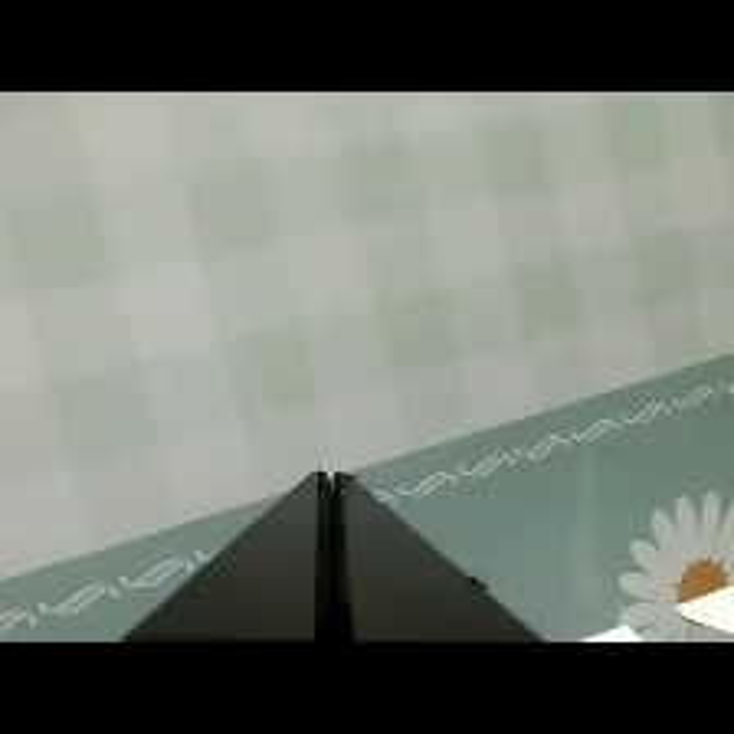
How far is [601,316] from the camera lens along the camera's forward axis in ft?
1.448

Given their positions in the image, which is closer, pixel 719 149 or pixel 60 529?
pixel 60 529

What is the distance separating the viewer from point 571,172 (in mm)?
440

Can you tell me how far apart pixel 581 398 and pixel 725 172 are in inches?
6.73

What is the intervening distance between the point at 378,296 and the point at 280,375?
0.065 m

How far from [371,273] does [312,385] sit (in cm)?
6.5

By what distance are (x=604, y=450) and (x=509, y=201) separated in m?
0.148

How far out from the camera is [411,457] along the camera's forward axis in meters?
0.401

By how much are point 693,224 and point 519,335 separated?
138mm

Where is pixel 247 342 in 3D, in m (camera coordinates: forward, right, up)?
(0.375, -0.045, 0.018)

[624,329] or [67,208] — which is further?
[624,329]

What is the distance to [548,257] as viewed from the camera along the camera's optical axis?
0.432m

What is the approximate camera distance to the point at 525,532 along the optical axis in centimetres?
42.2

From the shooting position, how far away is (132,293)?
0.359 metres

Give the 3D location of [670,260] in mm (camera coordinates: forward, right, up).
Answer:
(459, 191, 70)

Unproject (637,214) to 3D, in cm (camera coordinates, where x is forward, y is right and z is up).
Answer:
(45.3, 17.0, 9.5)

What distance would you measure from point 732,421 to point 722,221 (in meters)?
0.120

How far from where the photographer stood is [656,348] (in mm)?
453

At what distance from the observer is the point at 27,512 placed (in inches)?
13.42

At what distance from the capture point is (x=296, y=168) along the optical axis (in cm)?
38.8

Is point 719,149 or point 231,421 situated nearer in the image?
point 231,421
